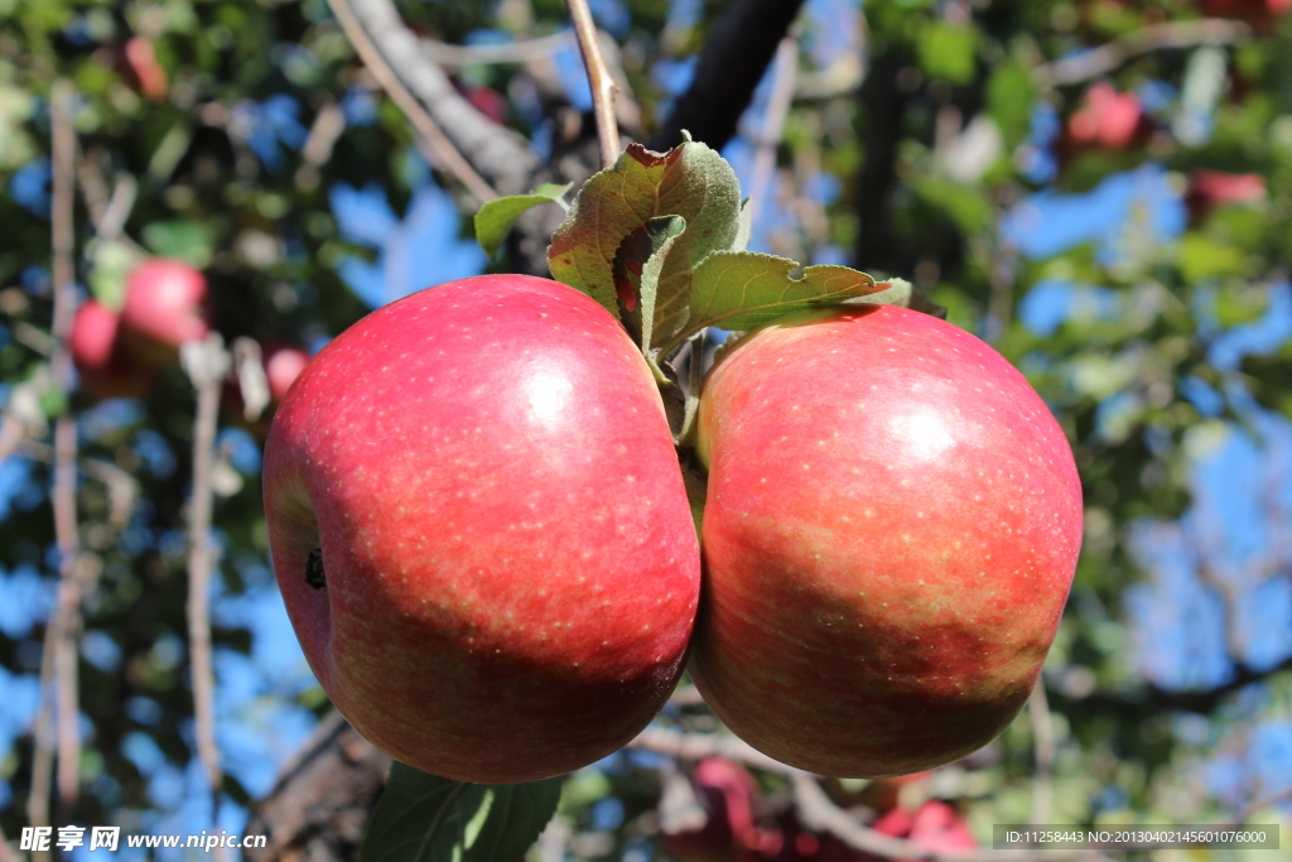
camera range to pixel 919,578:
21.4 cm
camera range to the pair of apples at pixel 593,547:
21.0 cm
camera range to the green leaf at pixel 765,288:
24.0 cm
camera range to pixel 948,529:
21.5 cm
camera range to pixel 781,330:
24.7 cm
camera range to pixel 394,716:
21.8 cm
